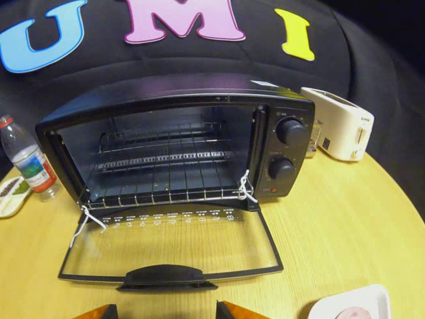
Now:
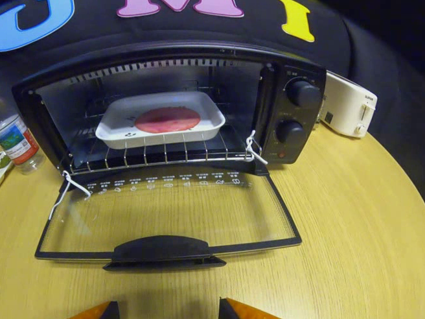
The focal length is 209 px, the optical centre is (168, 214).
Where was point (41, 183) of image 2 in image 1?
[59, 211]
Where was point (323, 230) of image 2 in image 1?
[310, 256]
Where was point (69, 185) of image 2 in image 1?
[87, 218]
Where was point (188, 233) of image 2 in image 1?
[189, 261]
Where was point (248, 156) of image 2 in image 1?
[241, 195]
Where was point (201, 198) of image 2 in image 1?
[201, 231]
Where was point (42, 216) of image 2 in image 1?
[61, 242]
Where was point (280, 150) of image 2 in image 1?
[272, 186]
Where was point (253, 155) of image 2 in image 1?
[245, 194]
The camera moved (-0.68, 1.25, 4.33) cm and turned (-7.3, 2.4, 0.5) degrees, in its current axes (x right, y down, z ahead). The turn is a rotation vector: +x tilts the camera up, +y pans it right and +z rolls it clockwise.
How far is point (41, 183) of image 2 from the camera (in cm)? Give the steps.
Same point in image 1: (59, 211)
Lens distortion: too large to triangulate
Estimated depth ~ 32.3 cm
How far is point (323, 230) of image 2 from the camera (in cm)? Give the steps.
Same point in image 1: (310, 256)
Lens distortion: too large to triangulate
Estimated depth ~ 22.2 cm
